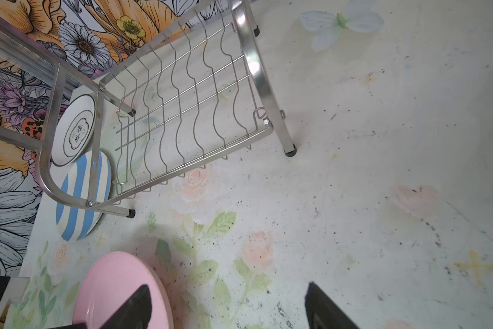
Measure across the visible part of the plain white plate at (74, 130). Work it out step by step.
True size ≈ 18.7 cm
Opposite edges: (66, 164), (83, 95)
Size in the image = √((83 − 66)² + (164 − 95)²) = 71 px
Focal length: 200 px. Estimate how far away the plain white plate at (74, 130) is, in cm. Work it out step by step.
Depth = focal length × true size ÷ size in the image = 200 × 18.7 ÷ 71 = 52.7 cm
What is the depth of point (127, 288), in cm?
29.4
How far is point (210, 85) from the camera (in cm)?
37.0
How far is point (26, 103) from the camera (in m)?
0.57
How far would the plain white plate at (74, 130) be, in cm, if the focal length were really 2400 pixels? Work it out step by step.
Depth = focal length × true size ÷ size in the image = 2400 × 18.7 ÷ 71 = 632.1 cm
